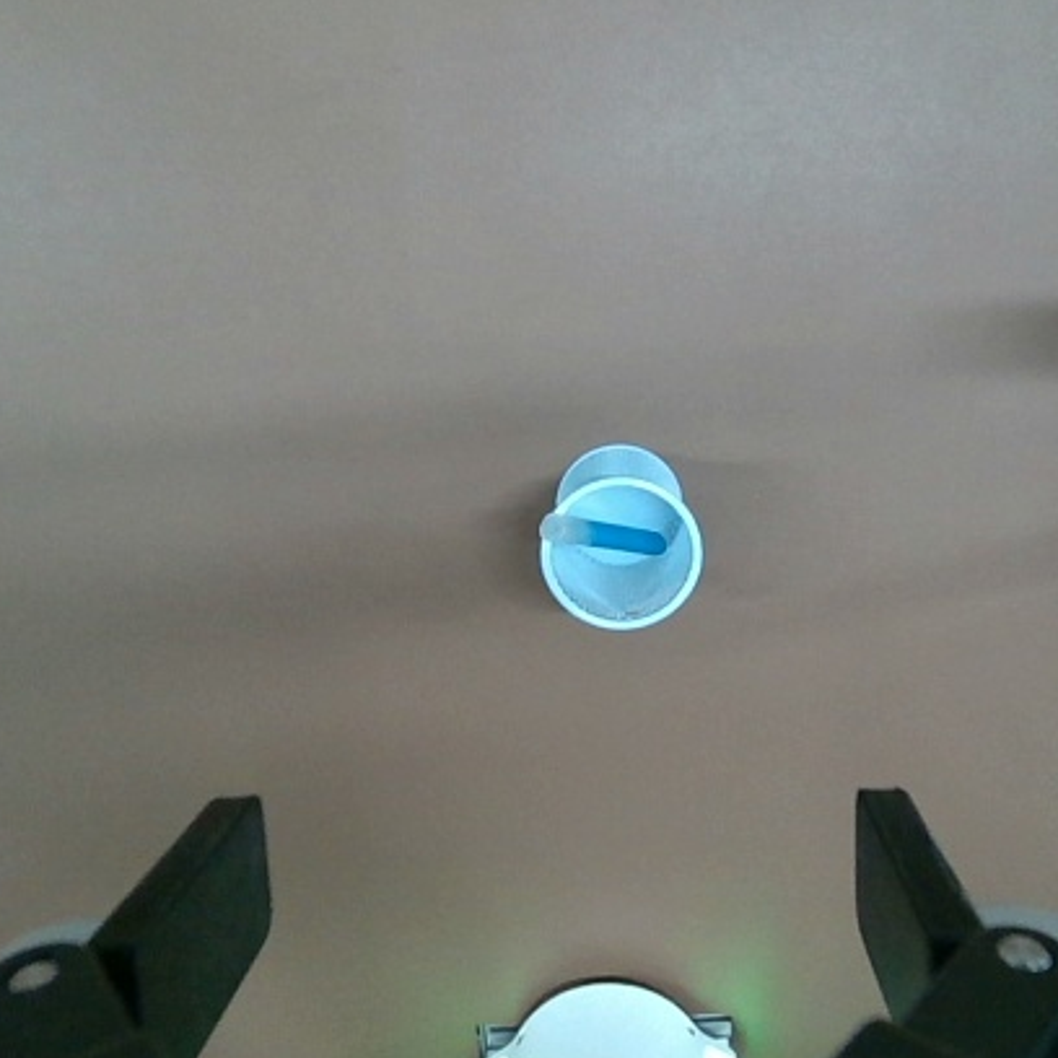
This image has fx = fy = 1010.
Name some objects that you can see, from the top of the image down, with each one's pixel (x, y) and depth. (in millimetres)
- light blue plastic cup: [615, 483], 561 mm
- blue marker: [561, 527], 580 mm

